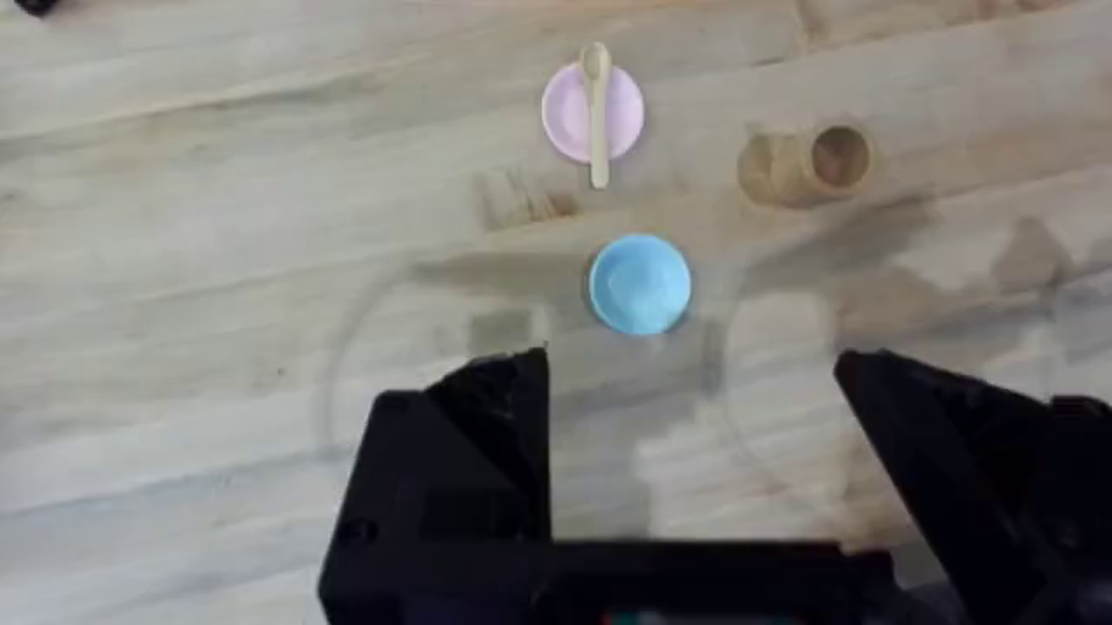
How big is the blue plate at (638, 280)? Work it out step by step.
Actual span ≈ 7.9 cm
Edges: (588, 284), (690, 284)
Span in pixels = 690 - 588 = 102 px
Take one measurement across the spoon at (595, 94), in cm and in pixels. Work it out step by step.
Actual span ≈ 10.8 cm
Edges: (595, 44), (595, 188)
Span in pixels = 188 - 44 = 144 px
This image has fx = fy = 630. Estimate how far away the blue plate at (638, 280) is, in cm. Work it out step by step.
Depth = focal length × actual span / span in pixels = 630 × 7.9 / 102 = 48.8 cm
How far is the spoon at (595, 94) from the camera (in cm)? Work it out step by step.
Depth = focal length × actual span / span in pixels = 630 × 10.8 / 144 = 47.2 cm
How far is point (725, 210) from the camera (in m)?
0.501
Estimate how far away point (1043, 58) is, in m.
0.517
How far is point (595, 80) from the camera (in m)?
0.478
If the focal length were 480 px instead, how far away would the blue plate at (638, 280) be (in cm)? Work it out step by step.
Depth = focal length × actual span / span in pixels = 480 × 7.9 / 102 = 37.2 cm
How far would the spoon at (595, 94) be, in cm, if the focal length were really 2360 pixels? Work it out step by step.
Depth = focal length × actual span / span in pixels = 2360 × 10.8 / 144 = 177.0 cm
